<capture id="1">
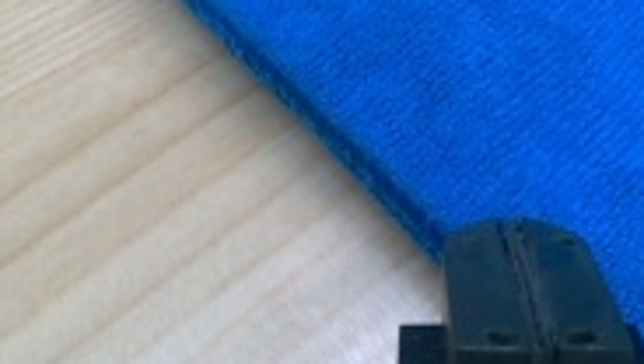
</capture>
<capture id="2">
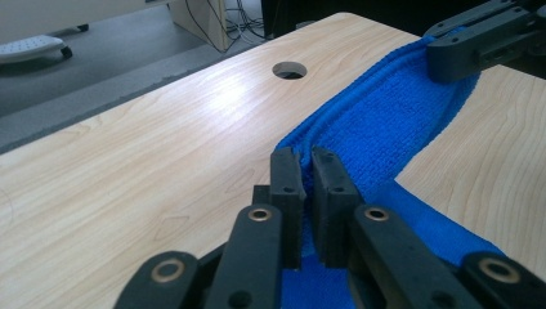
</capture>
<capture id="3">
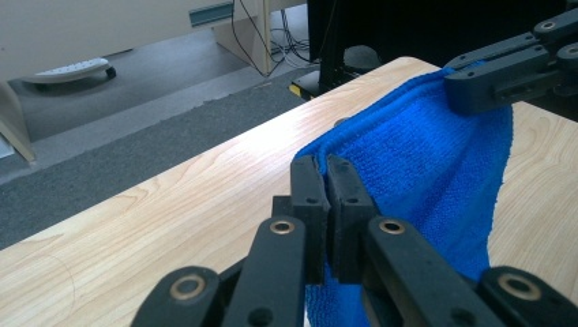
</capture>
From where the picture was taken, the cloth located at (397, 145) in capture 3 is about 13 cm away.
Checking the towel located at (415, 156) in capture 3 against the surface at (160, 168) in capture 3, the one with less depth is the towel located at (415, 156) in capture 3.
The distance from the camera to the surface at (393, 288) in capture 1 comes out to 12 cm.
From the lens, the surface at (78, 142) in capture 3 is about 124 cm away.
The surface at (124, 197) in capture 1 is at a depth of 14 cm.
